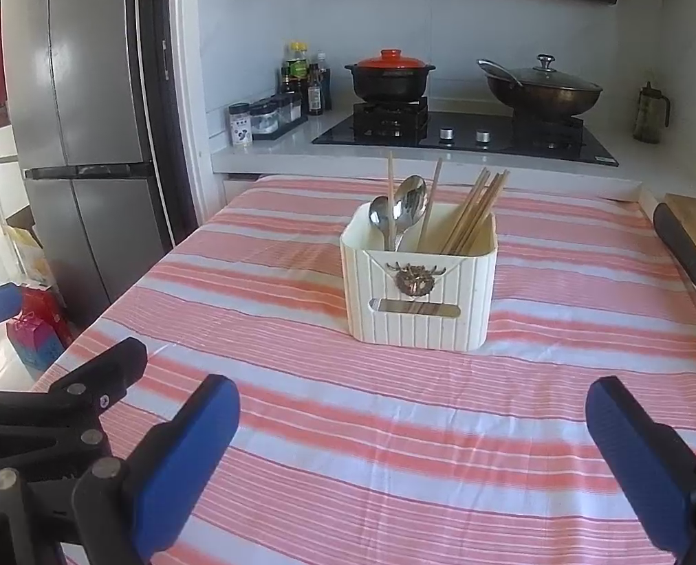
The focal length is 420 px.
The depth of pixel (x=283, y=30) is 123.3 centimeters.
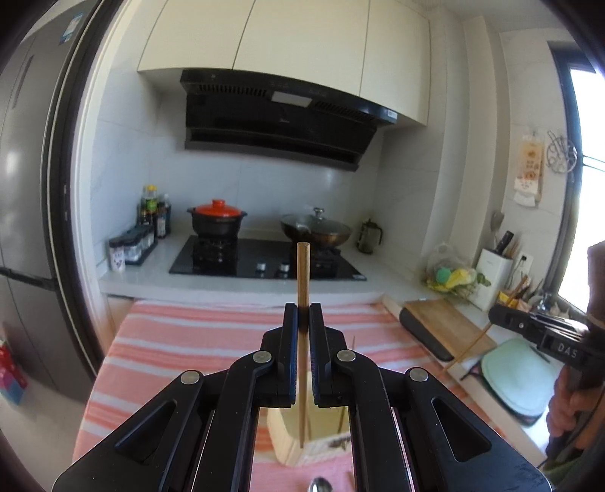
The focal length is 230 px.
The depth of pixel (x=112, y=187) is 60.5 centimeters.
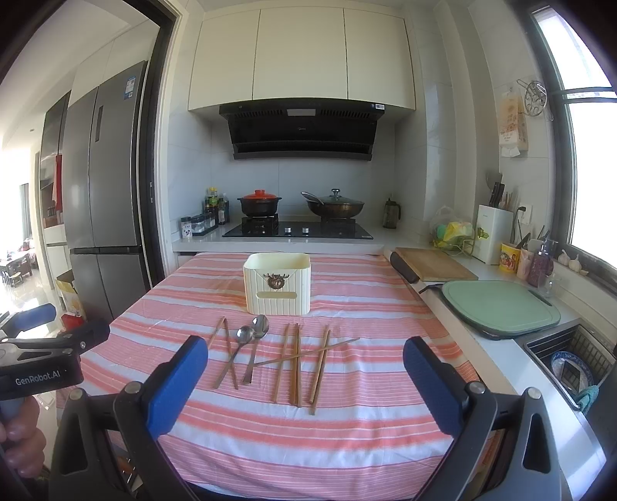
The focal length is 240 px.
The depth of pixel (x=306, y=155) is 137.9 centimeters.
